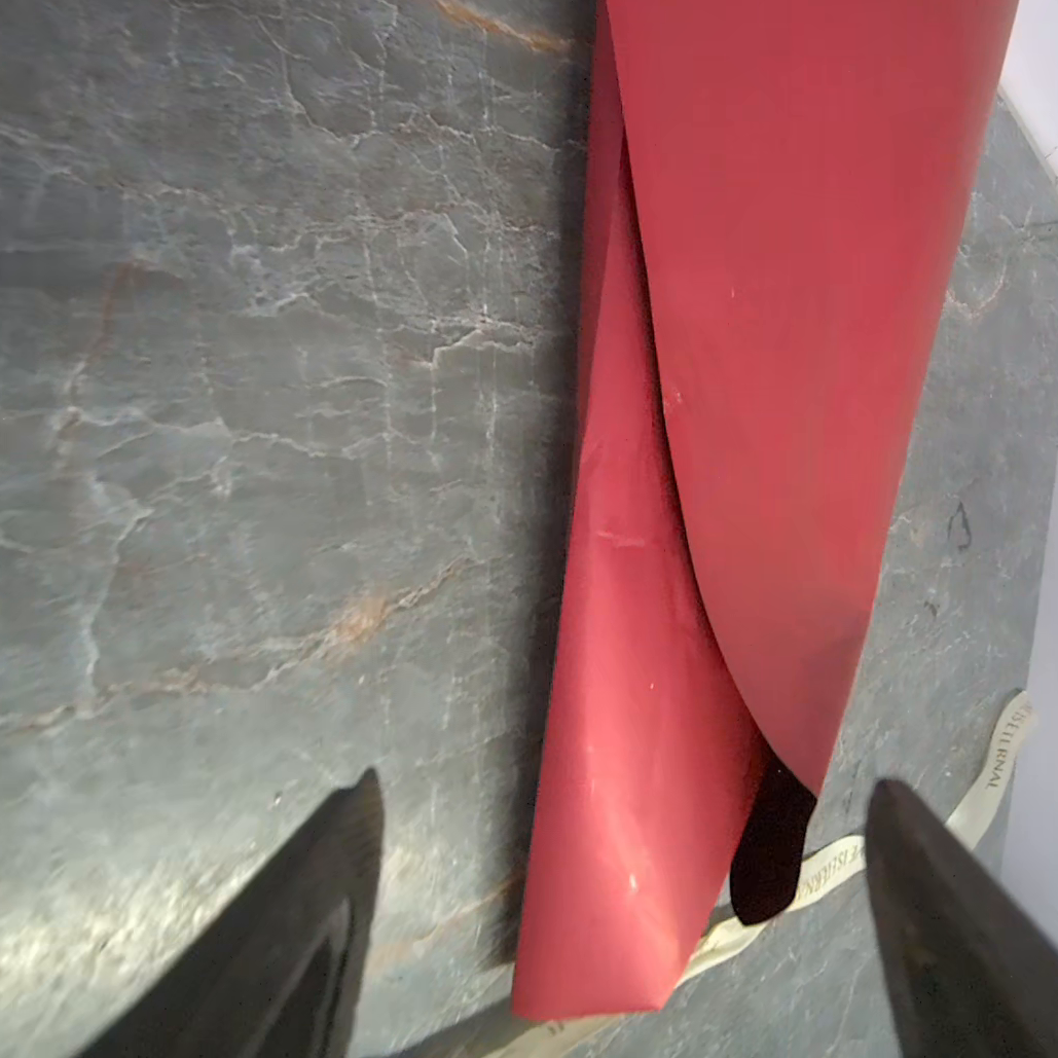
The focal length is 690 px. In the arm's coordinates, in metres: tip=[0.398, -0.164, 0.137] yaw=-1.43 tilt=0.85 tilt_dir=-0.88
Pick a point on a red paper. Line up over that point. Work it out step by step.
Red paper: at (796, 49)
Going straight down, the gripper lands at: (274, 622)
Offset right in the picture ≈ 0.151 m
Offset up in the picture ≈ 0.162 m
Picture right, in the arm's axes = (cos(yaw), sin(yaw)) = (cos(-1.43), sin(-1.43)) = (0.140, -0.990)
Picture up, in the arm's axes = (-sin(yaw), cos(yaw)) = (0.990, 0.140)
Move = offset right × picture right + offset up × picture up = 0.151 × (0.140, -0.990) + 0.162 × (0.990, 0.140) = (0.182, -0.127) m
New position = tip + move = (0.398, -0.164) + (0.182, -0.127) = (0.580, -0.291) m
Length of the move = √(0.182² + (-0.127)²) = 0.222 m
Lined up before the move (within 0.02 m)? 0.222 ≥ 0.02, so no
